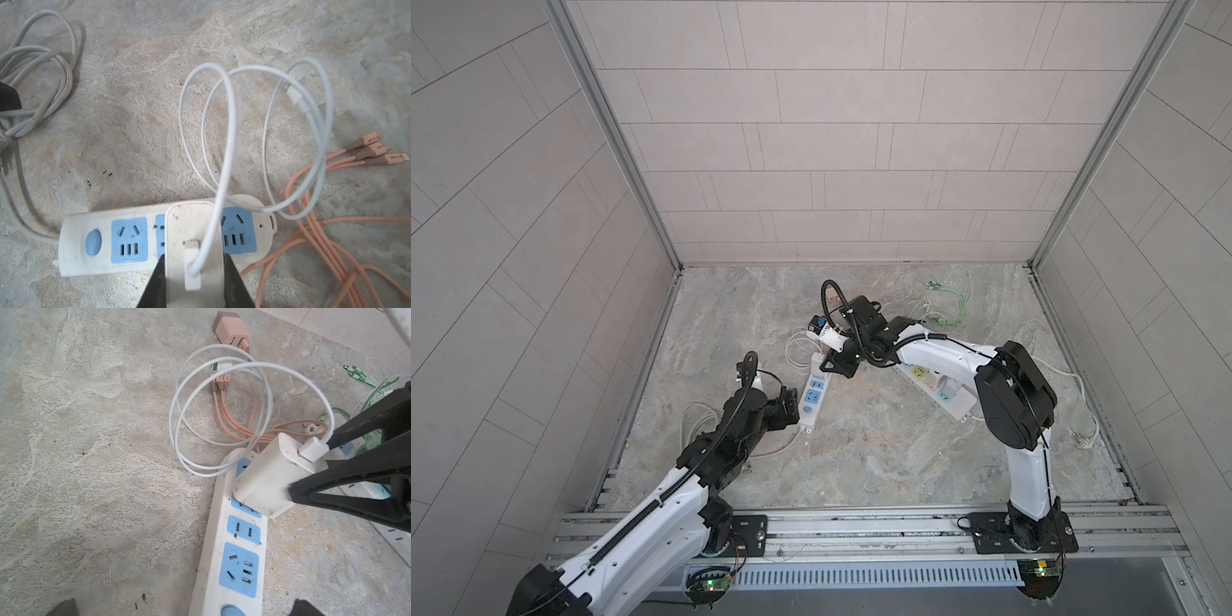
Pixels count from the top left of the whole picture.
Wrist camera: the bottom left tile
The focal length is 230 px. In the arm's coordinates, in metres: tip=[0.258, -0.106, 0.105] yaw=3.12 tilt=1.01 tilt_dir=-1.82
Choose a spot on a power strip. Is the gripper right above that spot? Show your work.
Power strip: pixel (237, 581)
Where the gripper would land: (139, 614)
Error right in the picture ≈ 0.072 m
Error up in the picture ≈ 0.020 m
Picture right, in the arm's axes = (cos(yaw), sin(yaw)) = (cos(3.12), sin(3.12)) = (-1.000, 0.022)
Picture up, in the arm's axes = (-sin(yaw), cos(yaw)) = (-0.022, -1.000)
Move = error right × picture right + error up × picture up = 0.072 × (-1.000, 0.022) + 0.020 × (-0.022, -1.000) = (-0.072, -0.018) m
Goal = tip + move = (0.258, -0.106) + (-0.072, -0.018) = (0.186, -0.124) m
Length of the move = √((-0.072)² + (-0.018)²) = 0.074 m
Lined up (within 0.02 m)? 0.074 ≥ 0.02, so no
